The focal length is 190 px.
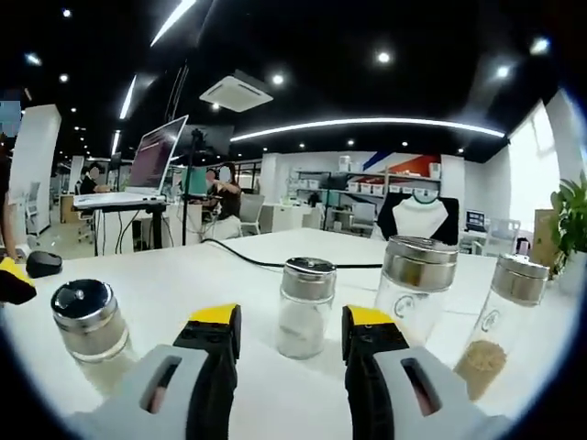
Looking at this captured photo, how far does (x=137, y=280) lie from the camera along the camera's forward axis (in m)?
0.224

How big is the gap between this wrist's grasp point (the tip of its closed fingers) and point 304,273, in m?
0.021

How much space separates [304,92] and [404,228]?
3244mm

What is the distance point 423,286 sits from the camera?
0.292 feet

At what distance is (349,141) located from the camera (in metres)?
4.963

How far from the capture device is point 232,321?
0.081 metres

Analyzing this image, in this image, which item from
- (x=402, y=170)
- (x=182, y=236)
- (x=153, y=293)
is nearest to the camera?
(x=153, y=293)

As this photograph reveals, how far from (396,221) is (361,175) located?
172.61 inches

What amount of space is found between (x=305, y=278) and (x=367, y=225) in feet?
13.028

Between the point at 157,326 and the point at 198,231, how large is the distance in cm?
201.1

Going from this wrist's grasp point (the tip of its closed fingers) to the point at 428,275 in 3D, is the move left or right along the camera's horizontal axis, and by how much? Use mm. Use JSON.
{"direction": "right", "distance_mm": 67}

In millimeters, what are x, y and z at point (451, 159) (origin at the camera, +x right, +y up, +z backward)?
(4036, 1543, -3460)

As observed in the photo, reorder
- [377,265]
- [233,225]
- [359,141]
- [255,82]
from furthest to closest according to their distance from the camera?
[359,141] > [255,82] > [233,225] > [377,265]

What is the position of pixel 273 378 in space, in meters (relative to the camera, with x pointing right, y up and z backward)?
(-0.015, -0.130, -0.119)

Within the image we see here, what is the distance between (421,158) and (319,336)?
5416 mm

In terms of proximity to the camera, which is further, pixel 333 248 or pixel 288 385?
pixel 333 248

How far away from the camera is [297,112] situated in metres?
3.836

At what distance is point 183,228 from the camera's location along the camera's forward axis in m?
1.583

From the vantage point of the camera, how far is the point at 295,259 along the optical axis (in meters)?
0.167

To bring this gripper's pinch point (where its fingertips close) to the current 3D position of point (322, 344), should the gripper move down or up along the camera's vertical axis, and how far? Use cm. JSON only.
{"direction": "down", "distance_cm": 6.4}

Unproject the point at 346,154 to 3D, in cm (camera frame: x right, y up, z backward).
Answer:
(159.8, 193.5, -532.4)

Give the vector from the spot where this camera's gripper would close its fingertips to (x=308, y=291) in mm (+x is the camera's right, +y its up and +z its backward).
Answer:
(1, 2, -10)

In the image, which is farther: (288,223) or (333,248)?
(288,223)

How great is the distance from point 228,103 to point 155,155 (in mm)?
3075

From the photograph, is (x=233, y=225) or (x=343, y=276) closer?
(x=343, y=276)

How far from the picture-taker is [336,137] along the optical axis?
5.069 meters

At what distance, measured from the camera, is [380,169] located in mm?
4741
